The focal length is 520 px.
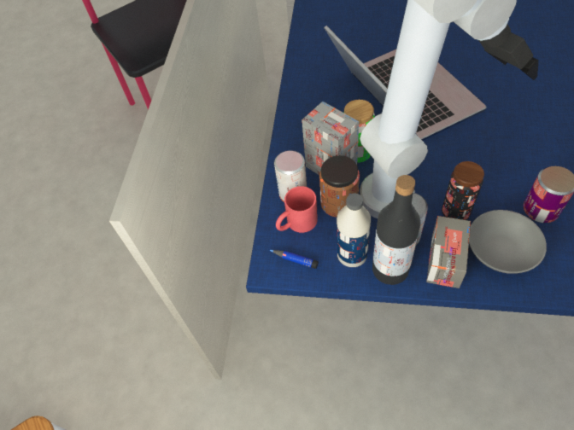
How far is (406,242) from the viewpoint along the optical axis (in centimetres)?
94.4

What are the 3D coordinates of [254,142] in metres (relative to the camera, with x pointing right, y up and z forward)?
(-0.128, 0.291, 2.080)

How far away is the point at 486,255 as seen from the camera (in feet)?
3.606

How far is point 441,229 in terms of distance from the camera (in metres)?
1.061

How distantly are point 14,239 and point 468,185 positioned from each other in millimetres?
1818

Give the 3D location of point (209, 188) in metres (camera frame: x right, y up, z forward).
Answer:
(-0.218, 0.076, 1.470)

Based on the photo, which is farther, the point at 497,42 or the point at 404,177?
the point at 497,42

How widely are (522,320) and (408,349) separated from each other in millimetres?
390

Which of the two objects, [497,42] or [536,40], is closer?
[497,42]

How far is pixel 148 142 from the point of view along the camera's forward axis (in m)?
1.023

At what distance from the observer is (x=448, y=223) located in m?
1.069

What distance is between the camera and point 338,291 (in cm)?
108.6

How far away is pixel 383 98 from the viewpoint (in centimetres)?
124.0

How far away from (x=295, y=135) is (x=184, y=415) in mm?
973

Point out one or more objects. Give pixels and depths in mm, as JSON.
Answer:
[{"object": "box", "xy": [329, 136], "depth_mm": 1106}, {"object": "mug", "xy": [299, 202], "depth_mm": 1188}, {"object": "bottle", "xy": [396, 235], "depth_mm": 927}, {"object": "can", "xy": [550, 194], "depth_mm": 1054}]

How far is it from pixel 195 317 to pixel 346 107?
2.220ft

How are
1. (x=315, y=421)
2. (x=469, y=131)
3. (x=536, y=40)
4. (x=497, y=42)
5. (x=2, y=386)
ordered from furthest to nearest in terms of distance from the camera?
(x=2, y=386), (x=315, y=421), (x=536, y=40), (x=469, y=131), (x=497, y=42)

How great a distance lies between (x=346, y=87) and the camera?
1.414 meters
